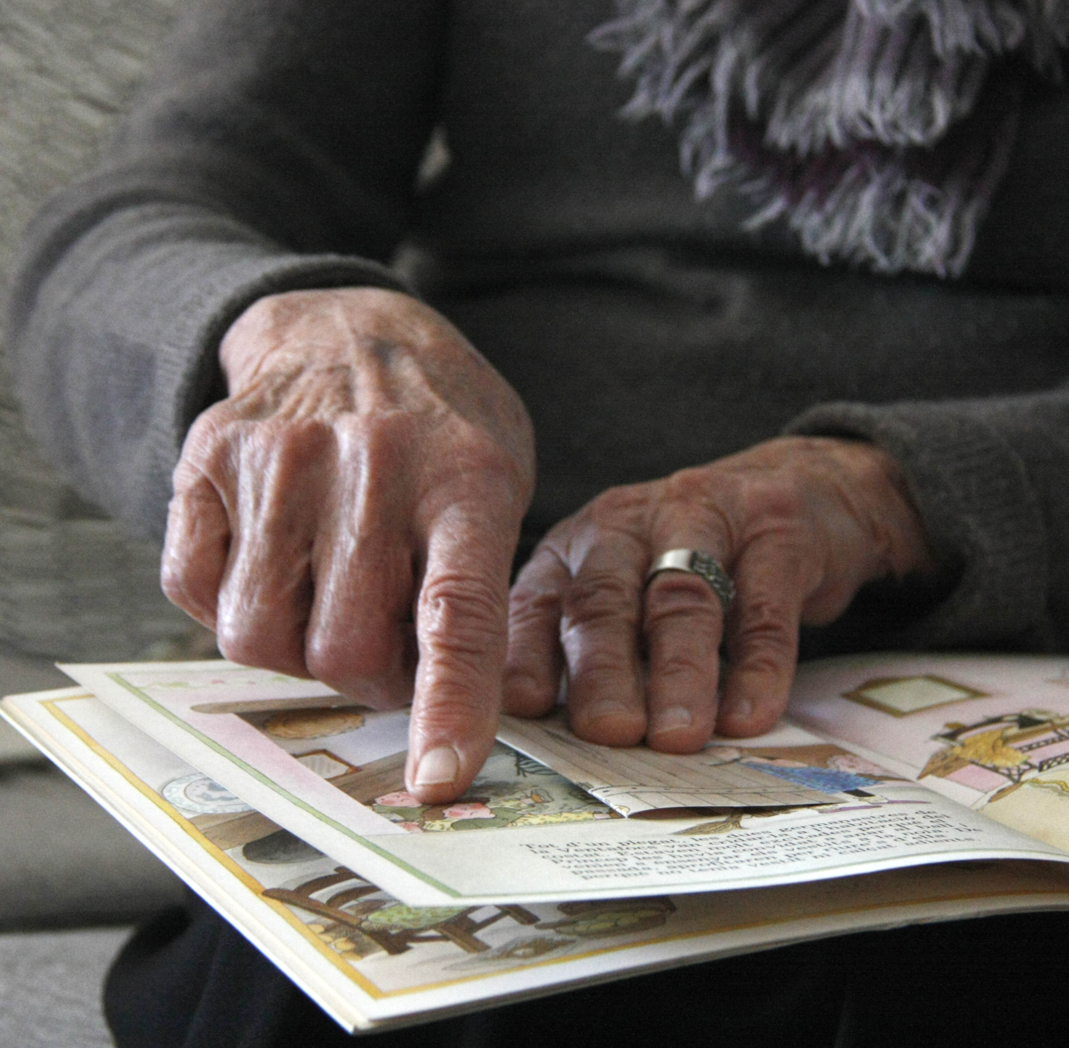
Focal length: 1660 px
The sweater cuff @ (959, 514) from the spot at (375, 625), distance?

approximately 18.4 centimeters

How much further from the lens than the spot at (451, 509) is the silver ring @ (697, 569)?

approximately 5.5 centimeters

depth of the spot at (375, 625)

approximately 34.5 centimeters

